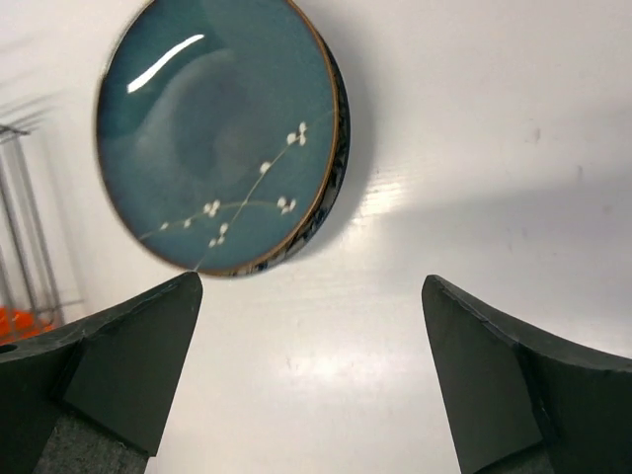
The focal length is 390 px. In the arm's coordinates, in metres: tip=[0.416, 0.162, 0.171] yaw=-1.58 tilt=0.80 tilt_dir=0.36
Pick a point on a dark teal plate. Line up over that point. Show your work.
Dark teal plate: at (222, 128)
Where the gripper would land: (391, 234)
Error right in the picture ≈ -0.123 m
Error up in the picture ≈ 0.078 m
Picture right, in the arm's axes = (cos(yaw), sin(yaw)) = (cos(-1.58), sin(-1.58)) = (-0.009, -1.000)
Picture up, in the arm's axes = (-sin(yaw), cos(yaw)) = (1.000, -0.009)
Move = error right · picture right + error up · picture up = -0.123 · (-0.009, -1.000) + 0.078 · (1.000, -0.009) = (0.079, 0.122) m
New position = tip + move = (0.416, 0.162) + (0.079, 0.122) = (0.495, 0.284) m
Distance to move = √(0.079² + 0.122²) = 0.145 m
Already lined up (within 0.02 m)? 0.145 ≥ 0.02, so no
